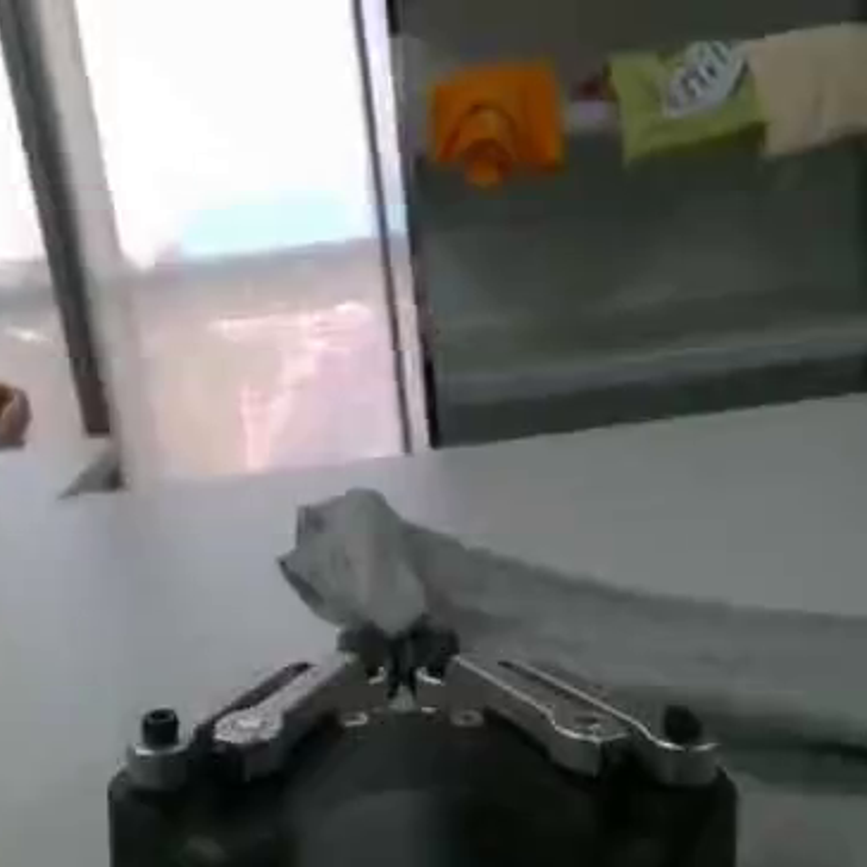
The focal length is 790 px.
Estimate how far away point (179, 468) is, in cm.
183.9
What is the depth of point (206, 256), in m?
1.713
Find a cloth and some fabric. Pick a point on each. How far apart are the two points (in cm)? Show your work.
Cloth: pixel (818, 67), depth ~ 107.6 cm
Fabric: pixel (496, 105), depth ~ 106.7 cm
Difference across the image ~ 45.1 cm
Depth difference = 107.6 - 106.7 = 0.9 cm
Straight-line distance = sqrt(difference across the image**2 + depth difference**2) = sqrt(45.1**2 + 0.9**2) = 45.1 cm
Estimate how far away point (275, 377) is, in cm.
177.3
